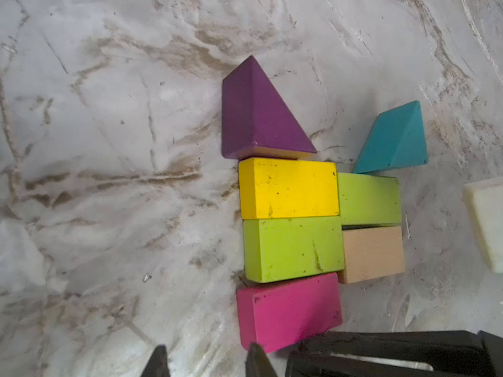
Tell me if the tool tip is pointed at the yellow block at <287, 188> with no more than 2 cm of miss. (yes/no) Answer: no
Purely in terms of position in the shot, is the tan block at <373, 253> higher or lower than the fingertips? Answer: higher
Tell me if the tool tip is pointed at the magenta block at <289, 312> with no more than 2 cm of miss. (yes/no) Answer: no
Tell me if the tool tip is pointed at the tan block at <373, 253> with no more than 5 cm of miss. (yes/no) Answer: no
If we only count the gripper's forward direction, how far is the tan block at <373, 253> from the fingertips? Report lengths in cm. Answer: 8.9
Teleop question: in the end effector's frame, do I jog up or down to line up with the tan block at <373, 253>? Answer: down
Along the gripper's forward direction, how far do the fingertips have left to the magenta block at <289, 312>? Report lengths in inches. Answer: 1.9
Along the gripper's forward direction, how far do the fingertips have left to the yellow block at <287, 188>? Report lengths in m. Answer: 0.082
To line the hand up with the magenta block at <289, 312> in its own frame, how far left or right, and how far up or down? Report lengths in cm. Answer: 4.2 to the right; 3.4 down
